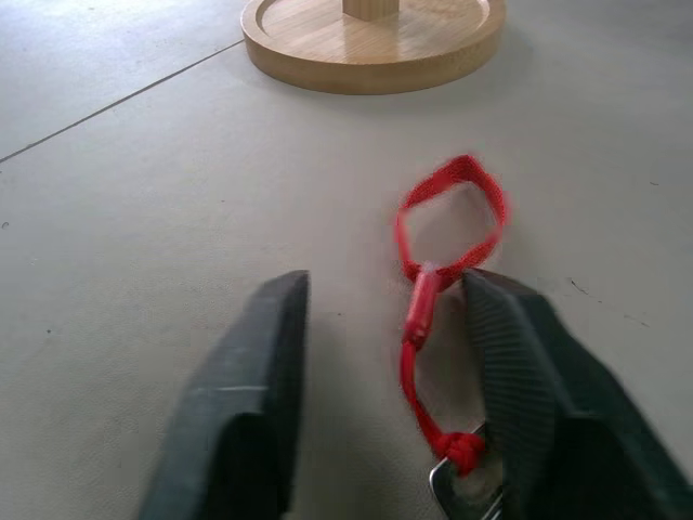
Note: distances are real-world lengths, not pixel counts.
Measure the spot at pixel (488, 102) to the spot at pixel (524, 47), straight line. Around 6.0cm.
I wonder if the spot at pixel (524, 47) is further away from the camera than the spot at pixel (247, 186). Write 1 for yes and 0 for no. 1
What's the range from the camera to the spot at pixel (342, 40)? Around 18.3cm.
